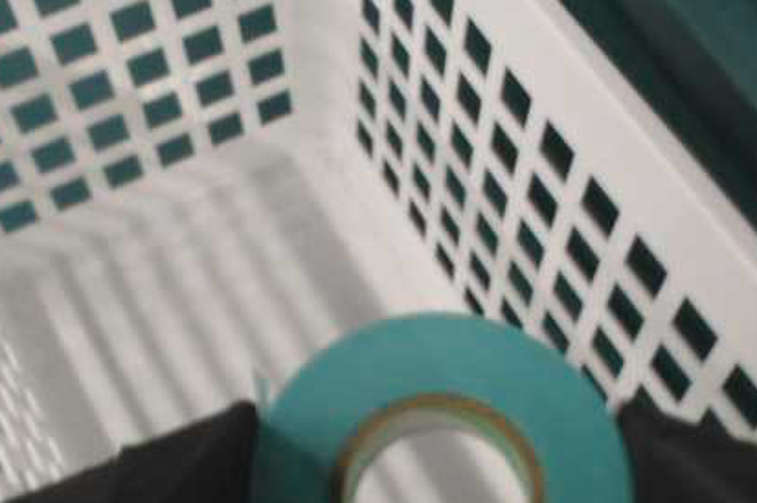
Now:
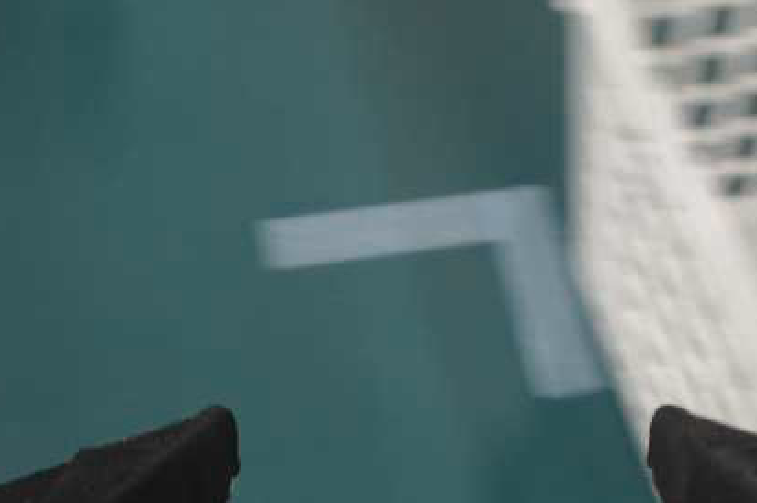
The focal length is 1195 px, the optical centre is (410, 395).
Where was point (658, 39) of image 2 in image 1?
out of view
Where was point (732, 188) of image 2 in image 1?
[128, 171]
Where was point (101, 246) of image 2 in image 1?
out of view
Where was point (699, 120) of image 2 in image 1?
[40, 115]
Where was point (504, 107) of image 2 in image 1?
out of view
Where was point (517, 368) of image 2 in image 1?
out of view
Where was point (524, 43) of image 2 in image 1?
out of view
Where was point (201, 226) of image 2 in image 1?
out of view
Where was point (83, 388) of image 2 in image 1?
out of view
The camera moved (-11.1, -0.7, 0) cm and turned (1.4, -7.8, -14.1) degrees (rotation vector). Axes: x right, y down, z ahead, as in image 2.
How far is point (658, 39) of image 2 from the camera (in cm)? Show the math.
In image 1: out of view, so can't triangulate
Estimated depth ≈ 29.0 cm
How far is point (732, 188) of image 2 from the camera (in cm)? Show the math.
In image 1: (128, 171)
Lens distortion: small
Without the rotation = (128, 171) rotated by (-1.4, 7.8, 14.1) degrees = (352, 164)
Disparity in x = 352 - 732 = -380 px
Pixels from centre = 352 - 410 = -58 px
Depth = (focal length · move right - pixels from centre · move ahead) / disparity = (1195 · (-11.1) - (-58) · 0) / (-380) = (-13264.5 - 0) / (-380) = -13264.5 / (-380) = 34.9 cm
